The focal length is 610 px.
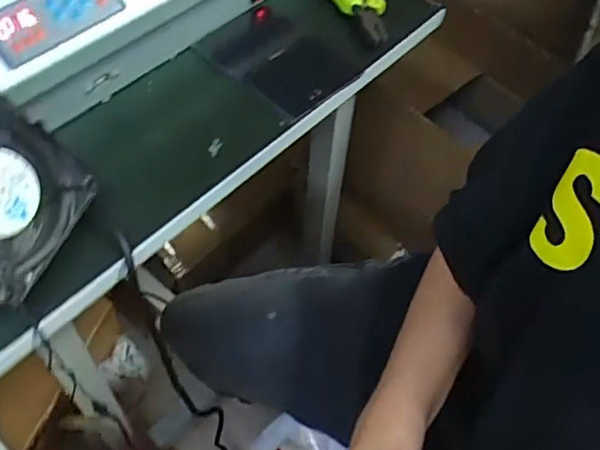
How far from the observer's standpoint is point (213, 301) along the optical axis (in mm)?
731

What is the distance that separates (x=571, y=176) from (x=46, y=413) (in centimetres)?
98.8

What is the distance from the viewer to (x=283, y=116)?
1.852ft

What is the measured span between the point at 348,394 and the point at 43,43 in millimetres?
411

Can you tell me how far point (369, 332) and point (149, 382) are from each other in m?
0.743

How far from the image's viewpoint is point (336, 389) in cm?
59.1

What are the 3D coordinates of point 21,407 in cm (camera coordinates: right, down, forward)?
(-45.7, 29.9, 100.5)

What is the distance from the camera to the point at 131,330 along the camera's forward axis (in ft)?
4.009

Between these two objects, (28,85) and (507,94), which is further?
(507,94)

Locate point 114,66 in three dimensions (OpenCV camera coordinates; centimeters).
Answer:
(-16.7, -14.2, 54.3)

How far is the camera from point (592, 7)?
0.992 metres

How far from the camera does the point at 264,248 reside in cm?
125.8

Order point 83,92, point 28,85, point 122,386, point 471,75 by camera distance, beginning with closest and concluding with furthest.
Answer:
point 28,85 < point 83,92 < point 471,75 < point 122,386

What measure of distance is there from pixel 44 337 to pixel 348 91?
13.84 inches

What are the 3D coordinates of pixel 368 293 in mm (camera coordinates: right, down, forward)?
(67, 67, 595)

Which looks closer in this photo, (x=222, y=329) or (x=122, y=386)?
(x=222, y=329)

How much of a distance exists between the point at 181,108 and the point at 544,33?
0.689 metres

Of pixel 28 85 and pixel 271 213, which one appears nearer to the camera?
pixel 28 85

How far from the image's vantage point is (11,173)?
1.401 feet

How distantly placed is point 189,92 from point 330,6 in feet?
0.769

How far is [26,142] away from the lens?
0.456 m

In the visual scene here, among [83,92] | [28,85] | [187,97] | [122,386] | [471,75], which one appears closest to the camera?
[28,85]

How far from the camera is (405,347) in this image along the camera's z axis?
38.1 centimetres
